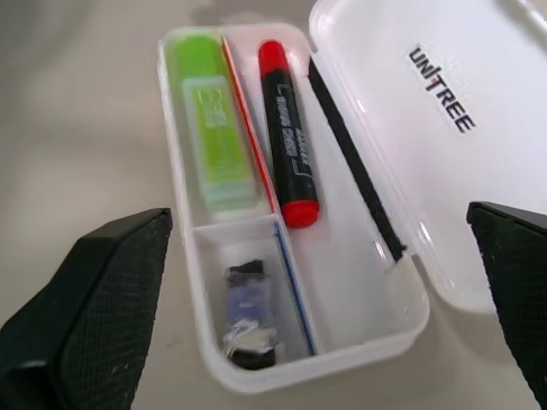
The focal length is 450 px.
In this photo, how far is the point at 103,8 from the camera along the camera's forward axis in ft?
0.98

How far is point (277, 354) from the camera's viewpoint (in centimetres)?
17.0

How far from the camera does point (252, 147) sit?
8.56 inches

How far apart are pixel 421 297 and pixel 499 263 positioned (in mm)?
94

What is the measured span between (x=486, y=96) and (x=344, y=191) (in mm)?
81

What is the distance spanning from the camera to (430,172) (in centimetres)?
18.7

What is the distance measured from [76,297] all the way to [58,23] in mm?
283

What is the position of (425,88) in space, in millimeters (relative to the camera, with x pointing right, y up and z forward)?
(67, 52, 192)

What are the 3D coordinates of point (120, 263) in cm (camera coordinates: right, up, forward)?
(-2.5, -1.0, 7.4)

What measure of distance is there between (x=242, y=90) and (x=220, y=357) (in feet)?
0.49

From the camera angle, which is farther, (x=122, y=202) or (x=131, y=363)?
(x=122, y=202)

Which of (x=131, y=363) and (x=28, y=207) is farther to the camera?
(x=28, y=207)

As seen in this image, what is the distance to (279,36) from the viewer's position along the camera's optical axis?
26.9 cm

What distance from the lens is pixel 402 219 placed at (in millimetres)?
196

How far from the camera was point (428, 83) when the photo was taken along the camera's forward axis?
0.623 ft

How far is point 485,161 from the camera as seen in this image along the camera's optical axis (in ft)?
0.55

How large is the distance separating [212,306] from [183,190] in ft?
0.18

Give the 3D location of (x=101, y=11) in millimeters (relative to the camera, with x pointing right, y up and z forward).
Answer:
(-118, 132, 297)

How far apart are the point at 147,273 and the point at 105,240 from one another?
15mm

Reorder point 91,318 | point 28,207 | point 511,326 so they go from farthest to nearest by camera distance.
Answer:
point 28,207
point 511,326
point 91,318

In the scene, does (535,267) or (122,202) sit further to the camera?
(122,202)

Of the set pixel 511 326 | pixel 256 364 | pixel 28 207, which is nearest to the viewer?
pixel 511 326

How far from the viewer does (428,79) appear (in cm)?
19.0
